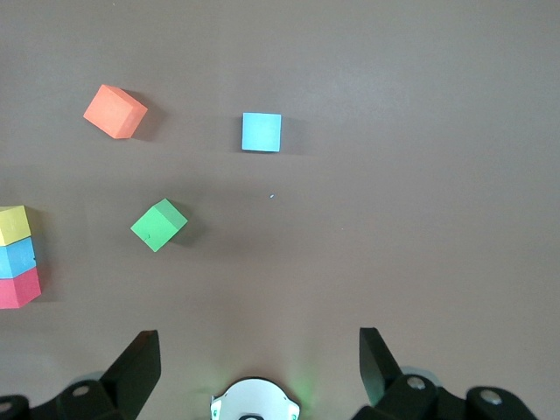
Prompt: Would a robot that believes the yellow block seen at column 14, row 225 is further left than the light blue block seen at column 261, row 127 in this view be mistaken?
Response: No

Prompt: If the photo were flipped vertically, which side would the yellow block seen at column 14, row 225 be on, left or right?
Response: Left

